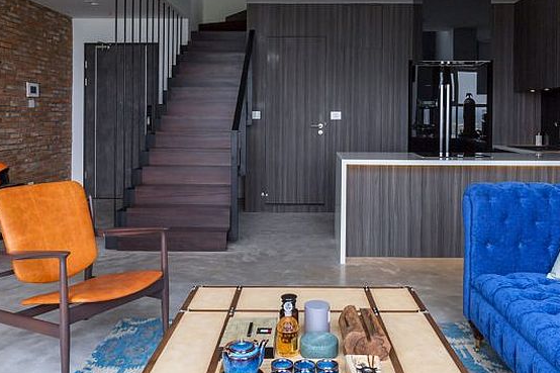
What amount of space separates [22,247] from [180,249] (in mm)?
2568

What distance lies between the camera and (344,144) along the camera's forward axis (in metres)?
7.95

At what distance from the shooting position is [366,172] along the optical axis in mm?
5355

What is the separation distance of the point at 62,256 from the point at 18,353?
801mm

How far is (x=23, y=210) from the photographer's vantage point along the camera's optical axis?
10.7ft

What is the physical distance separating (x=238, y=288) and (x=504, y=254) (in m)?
1.41

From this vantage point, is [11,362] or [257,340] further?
[11,362]

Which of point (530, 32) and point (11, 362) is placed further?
point (530, 32)

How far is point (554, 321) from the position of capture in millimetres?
2394

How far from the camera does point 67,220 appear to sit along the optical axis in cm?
350

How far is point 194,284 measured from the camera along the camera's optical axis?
4.49m

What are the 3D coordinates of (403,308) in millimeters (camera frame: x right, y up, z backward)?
(517, -498, -2598)

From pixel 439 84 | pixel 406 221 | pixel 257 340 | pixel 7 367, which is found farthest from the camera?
pixel 439 84

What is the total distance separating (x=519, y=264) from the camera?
10.5ft

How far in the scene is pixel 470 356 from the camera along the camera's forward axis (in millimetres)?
3184

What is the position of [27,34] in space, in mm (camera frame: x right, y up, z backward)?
(-3105, 1883, -7421)

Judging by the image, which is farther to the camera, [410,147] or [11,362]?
[410,147]

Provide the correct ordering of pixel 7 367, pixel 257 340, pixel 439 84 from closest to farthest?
pixel 257 340
pixel 7 367
pixel 439 84

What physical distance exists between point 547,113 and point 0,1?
672 centimetres

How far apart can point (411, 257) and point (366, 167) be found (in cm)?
88

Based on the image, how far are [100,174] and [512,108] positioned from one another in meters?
5.95

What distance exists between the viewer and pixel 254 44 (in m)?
7.75

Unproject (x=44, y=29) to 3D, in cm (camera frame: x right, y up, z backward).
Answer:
(-309, 207, -790)
